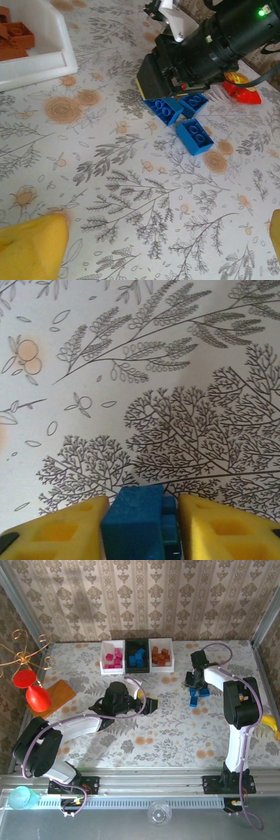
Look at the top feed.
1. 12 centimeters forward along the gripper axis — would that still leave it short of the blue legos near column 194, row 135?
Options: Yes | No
Yes
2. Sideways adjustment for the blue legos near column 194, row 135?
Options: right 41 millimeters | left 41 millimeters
right 41 millimeters
